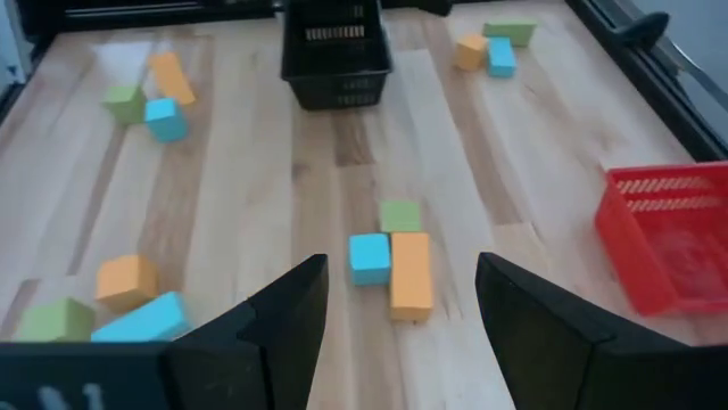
Where is the orange block at (411, 285) relative to the blue cube at (165, 120) in the image, left or right?
[1] right
[2] left
[1] right
Relative to the photo, should the orange block at (411, 285) be pushed down or up so it arrives at the blue cube at (165, 120)?
[1] down
[2] up
[2] up
which way should the gripper go, right or left, to give the black bin at (337, 58) more room?
[1] right
[2] left
[1] right
